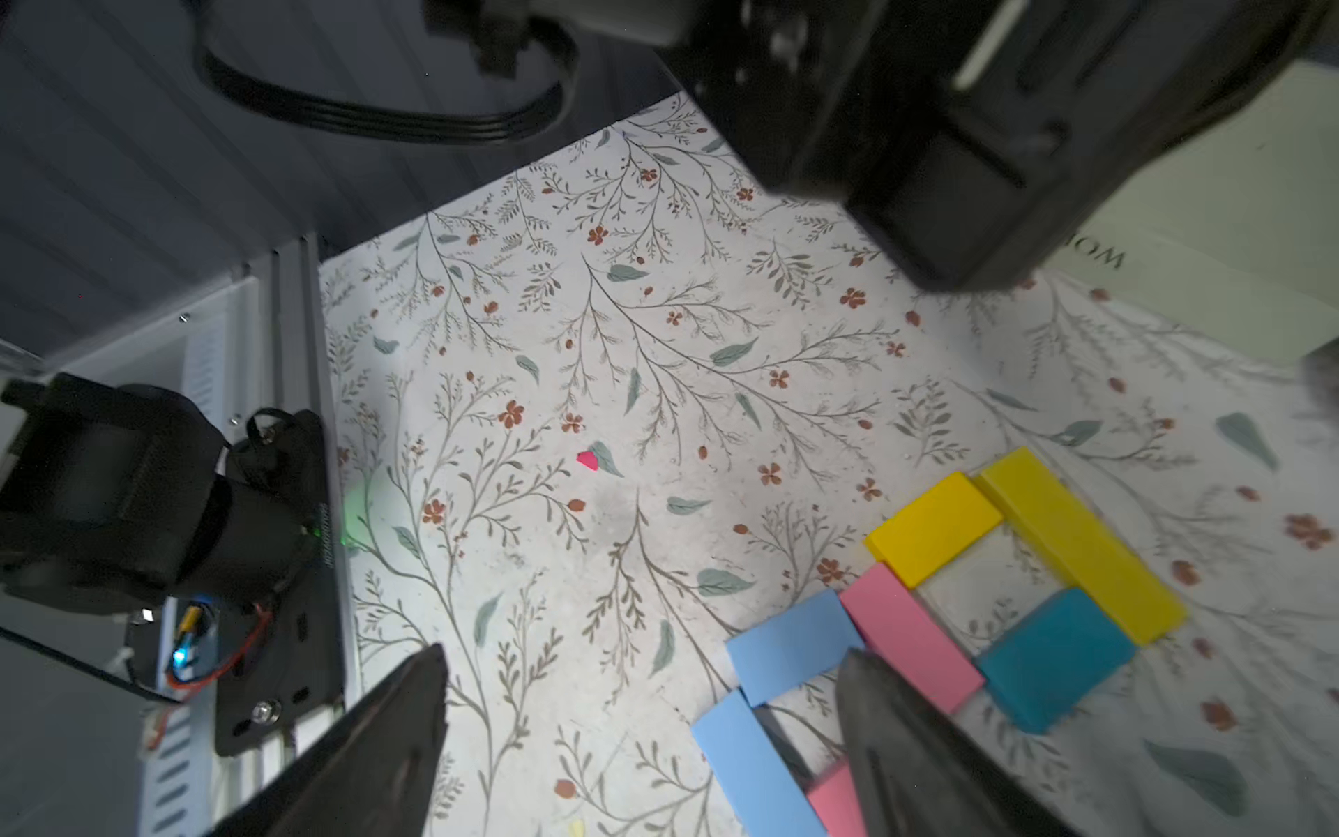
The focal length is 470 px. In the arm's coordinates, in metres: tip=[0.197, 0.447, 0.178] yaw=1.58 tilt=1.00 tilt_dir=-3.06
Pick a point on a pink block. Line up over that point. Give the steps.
Pink block: pixel (905, 637)
Spot straight below the gripper: (692, 696)
Error right in the picture ~ 0.102 m
Error up in the picture ~ 0.022 m
Picture right, in the arm's axes = (cos(yaw), sin(yaw)) = (cos(1.58), sin(1.58)) = (-0.009, 1.000)
Picture up, in the arm's axes = (-sin(yaw), cos(yaw)) = (-1.000, -0.009)
Move = error right * picture right + error up * picture up = 0.102 * (-0.009, 1.000) + 0.022 * (-1.000, -0.009) = (-0.023, 0.102) m
Goal = tip + move = (0.197, 0.447) + (-0.023, 0.102) = (0.174, 0.549) m
Distance to move = sqrt((-0.023)**2 + 0.102**2) = 0.105 m
Lined up before moving (within 0.02 m)? 0.105 >= 0.02, so no
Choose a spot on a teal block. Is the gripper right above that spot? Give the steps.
Teal block: pixel (1050, 656)
Spot straight below the gripper: (692, 696)
Error right in the picture ~ 0.161 m
Error up in the picture ~ 0.014 m
Picture right, in the arm's axes = (cos(yaw), sin(yaw)) = (cos(1.58), sin(1.58)) = (-0.009, 1.000)
Picture up, in the arm's axes = (-sin(yaw), cos(yaw)) = (-1.000, -0.009)
Move = error right * picture right + error up * picture up = 0.161 * (-0.009, 1.000) + 0.014 * (-1.000, -0.009) = (-0.015, 0.161) m
Goal = tip + move = (0.197, 0.447) + (-0.015, 0.161) = (0.182, 0.608) m
Distance to move = sqrt((-0.015)**2 + 0.161**2) = 0.162 m
Lined up (within 0.02 m)? 0.162 >= 0.02, so no
